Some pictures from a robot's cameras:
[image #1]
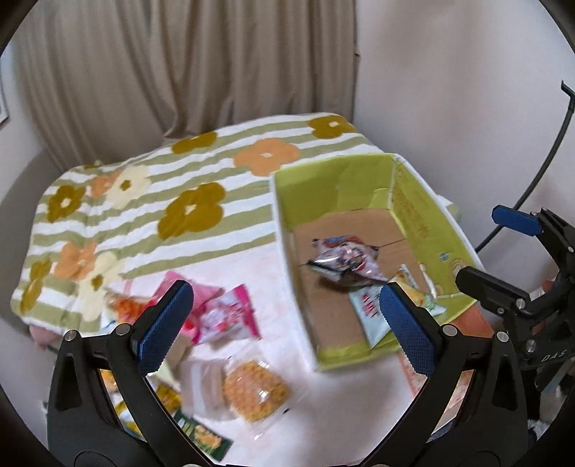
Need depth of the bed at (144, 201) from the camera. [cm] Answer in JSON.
{"result_cm": 80.7}
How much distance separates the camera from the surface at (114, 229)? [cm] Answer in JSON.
{"result_cm": 71.3}
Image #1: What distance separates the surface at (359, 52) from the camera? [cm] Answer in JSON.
{"result_cm": 99.4}
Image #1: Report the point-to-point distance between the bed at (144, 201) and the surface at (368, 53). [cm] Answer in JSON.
{"result_cm": 138.3}
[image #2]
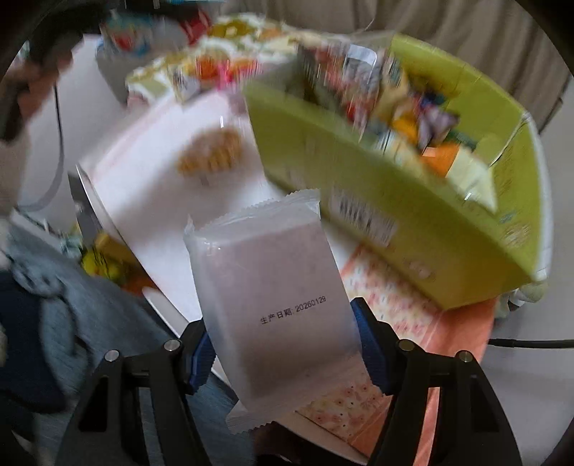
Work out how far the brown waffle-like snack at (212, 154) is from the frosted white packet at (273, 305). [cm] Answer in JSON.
{"result_cm": 18.9}
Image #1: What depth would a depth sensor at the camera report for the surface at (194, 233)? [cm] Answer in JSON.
{"result_cm": 68.0}
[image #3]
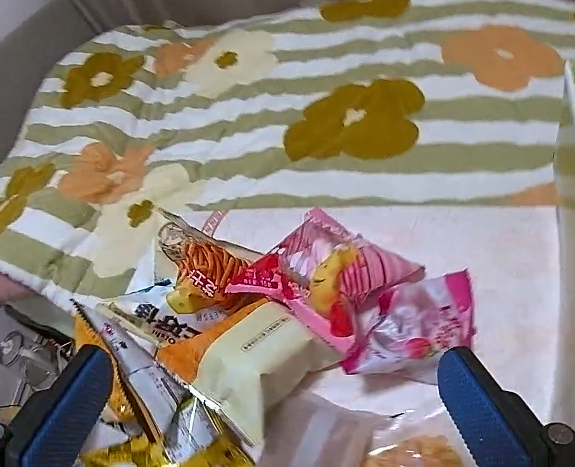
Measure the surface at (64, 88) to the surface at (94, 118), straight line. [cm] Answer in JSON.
{"result_cm": 26.7}
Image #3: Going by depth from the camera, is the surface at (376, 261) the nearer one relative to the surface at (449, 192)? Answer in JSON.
{"result": true}
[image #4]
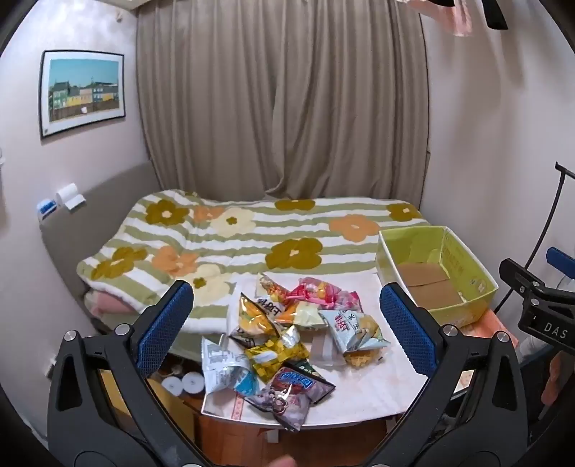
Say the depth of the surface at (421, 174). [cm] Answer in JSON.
{"result_cm": 144.2}
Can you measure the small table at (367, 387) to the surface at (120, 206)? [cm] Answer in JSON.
{"result_cm": 152.3}
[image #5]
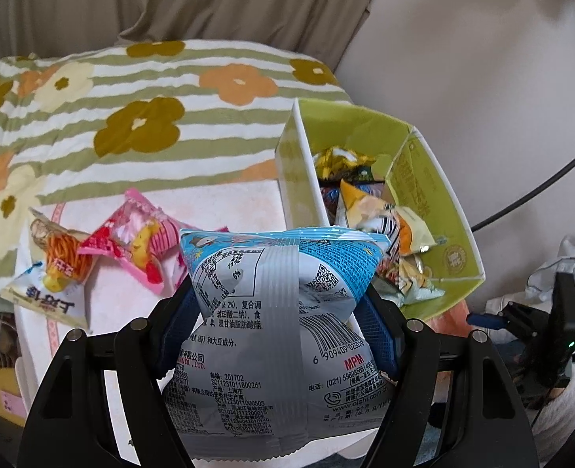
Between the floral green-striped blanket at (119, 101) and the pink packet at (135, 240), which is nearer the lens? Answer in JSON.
{"result": "pink packet"}
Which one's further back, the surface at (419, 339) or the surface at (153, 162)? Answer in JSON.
{"result": "surface at (153, 162)"}
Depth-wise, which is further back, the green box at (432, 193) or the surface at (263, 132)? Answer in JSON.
{"result": "surface at (263, 132)"}
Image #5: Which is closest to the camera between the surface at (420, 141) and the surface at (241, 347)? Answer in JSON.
{"result": "surface at (241, 347)"}
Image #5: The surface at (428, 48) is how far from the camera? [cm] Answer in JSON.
{"result_cm": 65.6}
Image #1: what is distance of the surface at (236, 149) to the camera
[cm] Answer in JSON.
{"result_cm": 98.2}
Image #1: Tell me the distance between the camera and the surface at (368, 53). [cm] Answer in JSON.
{"result_cm": 92.5}
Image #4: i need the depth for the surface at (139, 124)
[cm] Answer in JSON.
{"result_cm": 136.1}
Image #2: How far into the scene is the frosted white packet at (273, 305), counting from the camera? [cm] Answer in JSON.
{"result_cm": 9.4}
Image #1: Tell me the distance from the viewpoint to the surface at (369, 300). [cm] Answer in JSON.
{"result_cm": 28.5}
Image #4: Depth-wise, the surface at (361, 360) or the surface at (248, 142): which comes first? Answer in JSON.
{"result": "surface at (361, 360)"}
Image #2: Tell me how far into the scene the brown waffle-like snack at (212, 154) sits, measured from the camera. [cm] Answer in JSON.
{"result_cm": 21.5}
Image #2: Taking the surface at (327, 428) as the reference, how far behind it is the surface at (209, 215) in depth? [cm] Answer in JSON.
{"result_cm": 7.9}
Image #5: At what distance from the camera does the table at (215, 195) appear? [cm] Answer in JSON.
{"result_cm": 33.6}
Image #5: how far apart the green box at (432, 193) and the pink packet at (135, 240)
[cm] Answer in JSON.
{"result_cm": 43.2}
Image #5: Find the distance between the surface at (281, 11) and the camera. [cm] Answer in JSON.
{"result_cm": 87.1}
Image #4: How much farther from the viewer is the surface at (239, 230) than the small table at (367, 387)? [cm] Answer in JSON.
{"result_cm": 90.9}
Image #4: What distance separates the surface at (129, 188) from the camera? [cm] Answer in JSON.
{"result_cm": 122.9}
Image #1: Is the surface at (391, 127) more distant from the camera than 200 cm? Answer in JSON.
{"result": false}
